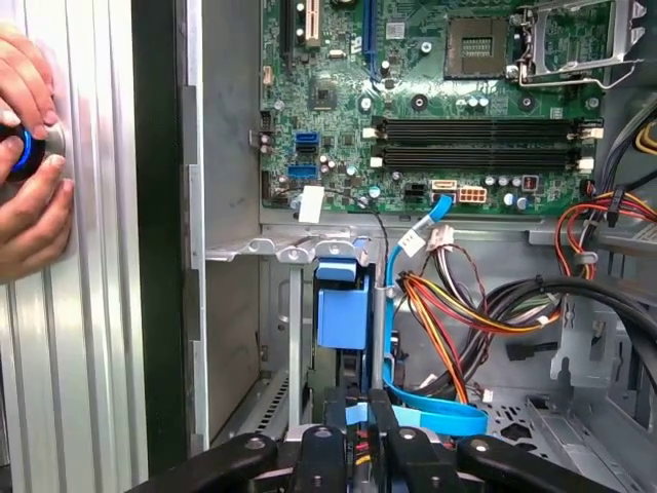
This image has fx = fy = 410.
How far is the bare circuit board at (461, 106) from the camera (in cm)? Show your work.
Actual size ≈ 24.3 cm
Edge pixels: (261, 105), (600, 108)
Size in pixels = sqrt((600 - 261)^2 + (108 - 105)^2) = 339 px
Depth = focal length * actual size / size in pixels = 410 * 24.3 / 339 = 29.4 cm
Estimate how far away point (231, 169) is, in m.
0.269
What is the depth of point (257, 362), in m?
0.326
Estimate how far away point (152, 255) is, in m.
0.170
